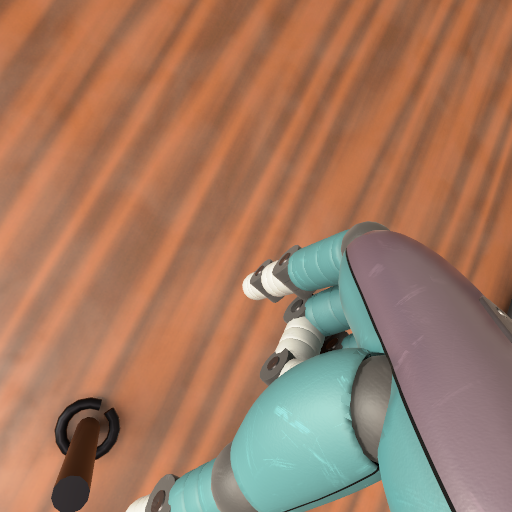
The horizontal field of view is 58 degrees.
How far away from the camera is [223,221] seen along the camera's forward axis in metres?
0.38

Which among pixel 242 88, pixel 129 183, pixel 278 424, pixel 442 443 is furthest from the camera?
pixel 242 88

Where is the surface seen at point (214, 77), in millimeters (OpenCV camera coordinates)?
(-35, -151, 391)

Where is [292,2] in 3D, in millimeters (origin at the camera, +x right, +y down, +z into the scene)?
(33, -231, 422)

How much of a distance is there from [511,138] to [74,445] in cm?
48.1

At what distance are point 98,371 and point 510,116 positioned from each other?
0.46m

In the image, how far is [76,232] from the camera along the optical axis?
1.126ft

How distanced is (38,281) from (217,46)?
0.791 ft

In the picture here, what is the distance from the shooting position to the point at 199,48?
390 mm

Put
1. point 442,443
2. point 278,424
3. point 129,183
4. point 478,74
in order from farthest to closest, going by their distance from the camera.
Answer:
point 478,74 → point 129,183 → point 278,424 → point 442,443

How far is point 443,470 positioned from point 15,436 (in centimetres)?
32.2

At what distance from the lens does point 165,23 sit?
1.262ft

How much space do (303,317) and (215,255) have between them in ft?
0.65

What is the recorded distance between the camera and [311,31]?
424mm

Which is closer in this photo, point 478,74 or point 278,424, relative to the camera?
point 278,424

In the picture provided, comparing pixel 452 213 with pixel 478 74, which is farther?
pixel 478 74

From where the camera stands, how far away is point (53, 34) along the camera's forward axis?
0.36 metres

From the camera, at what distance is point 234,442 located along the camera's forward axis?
117 millimetres

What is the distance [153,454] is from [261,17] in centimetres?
37.3

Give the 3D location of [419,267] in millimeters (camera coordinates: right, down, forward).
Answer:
(40, 3, 113)

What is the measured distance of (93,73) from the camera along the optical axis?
0.36 m

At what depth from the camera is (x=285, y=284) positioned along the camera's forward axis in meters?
0.18

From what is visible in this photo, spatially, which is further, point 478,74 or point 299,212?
point 478,74
